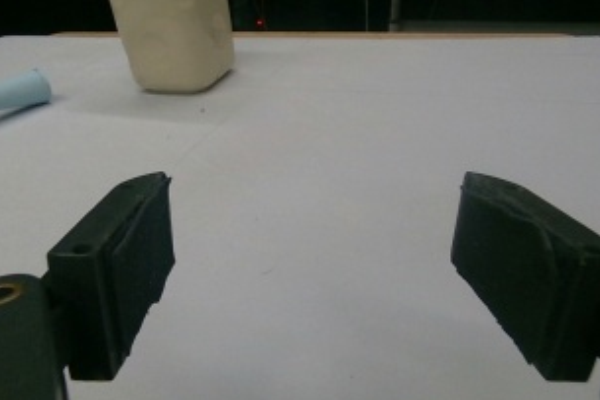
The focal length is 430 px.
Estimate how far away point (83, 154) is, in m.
0.305
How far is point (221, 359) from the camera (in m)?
0.159
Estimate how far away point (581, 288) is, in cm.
6.7
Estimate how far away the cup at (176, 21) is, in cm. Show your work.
True span ≈ 9.6 cm
Edges: (119, 31), (229, 13)
Span in the image = √((229 - 119)² + (31 - 13)²) = 111 px
Distance = focal length · true span / span in the image = 430 · 9.6 / 111 = 37.2 cm
